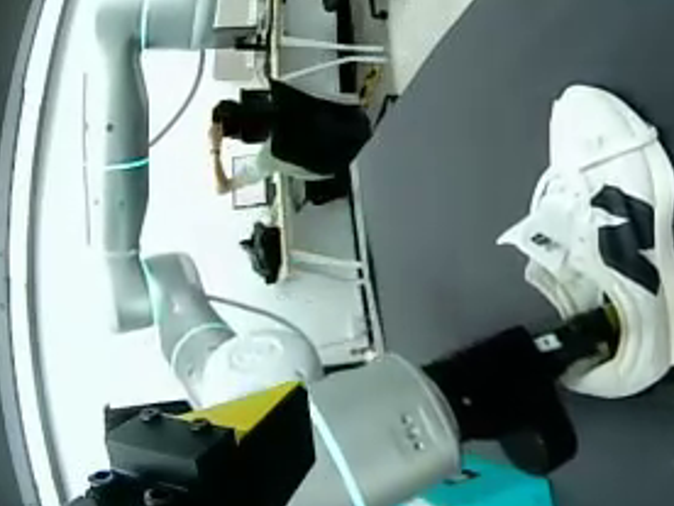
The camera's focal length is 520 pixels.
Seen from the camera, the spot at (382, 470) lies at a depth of 0.28 m.
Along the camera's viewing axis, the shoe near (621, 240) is 0.37 m out.
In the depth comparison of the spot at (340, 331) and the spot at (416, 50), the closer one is the spot at (416, 50).
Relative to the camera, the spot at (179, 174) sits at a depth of 3.50 m.
